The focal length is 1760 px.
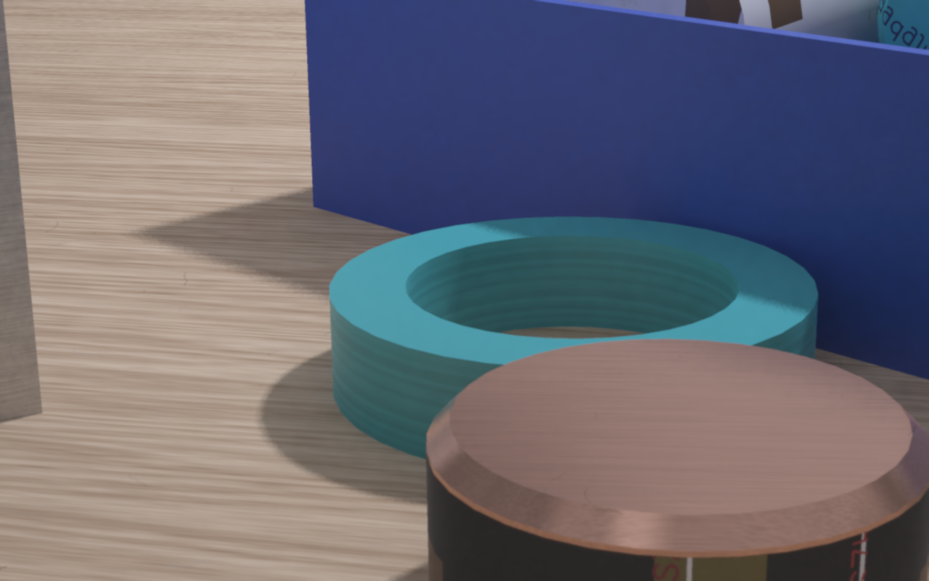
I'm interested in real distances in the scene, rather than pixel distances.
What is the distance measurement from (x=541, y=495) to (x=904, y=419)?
68mm

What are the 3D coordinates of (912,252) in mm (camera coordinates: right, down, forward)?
(102, -9, 403)

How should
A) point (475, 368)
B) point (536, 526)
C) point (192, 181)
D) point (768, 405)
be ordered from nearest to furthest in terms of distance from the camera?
point (536, 526), point (768, 405), point (475, 368), point (192, 181)

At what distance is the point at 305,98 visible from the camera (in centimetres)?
71.7

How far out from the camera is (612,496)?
26.7 cm

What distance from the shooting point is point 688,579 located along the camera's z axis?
26.0cm

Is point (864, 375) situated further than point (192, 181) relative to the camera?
No

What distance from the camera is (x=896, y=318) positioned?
41.0 centimetres

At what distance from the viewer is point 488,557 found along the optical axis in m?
0.28

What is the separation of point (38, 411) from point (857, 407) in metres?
0.19

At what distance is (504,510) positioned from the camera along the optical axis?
27.1 centimetres

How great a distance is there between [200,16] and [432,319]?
57.1 cm

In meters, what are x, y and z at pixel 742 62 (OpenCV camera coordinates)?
(0.067, -0.055, 0.425)

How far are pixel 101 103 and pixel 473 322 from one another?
0.32 meters

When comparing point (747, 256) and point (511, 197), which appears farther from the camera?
point (511, 197)

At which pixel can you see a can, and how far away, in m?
(676, 470), 0.276 m

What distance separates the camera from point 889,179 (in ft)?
1.32

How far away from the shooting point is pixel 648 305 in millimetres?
438
